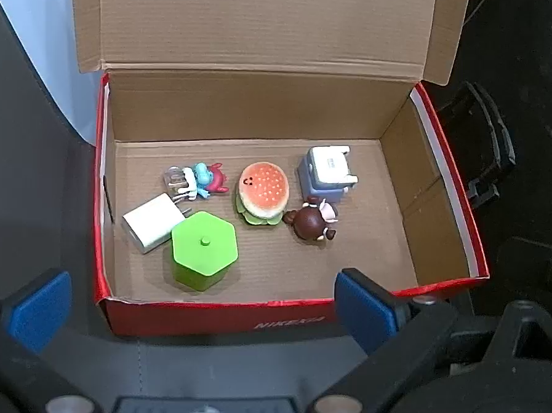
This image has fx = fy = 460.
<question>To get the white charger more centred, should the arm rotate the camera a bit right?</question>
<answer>no</answer>
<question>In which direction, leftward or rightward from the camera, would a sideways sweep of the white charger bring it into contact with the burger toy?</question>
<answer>rightward</answer>
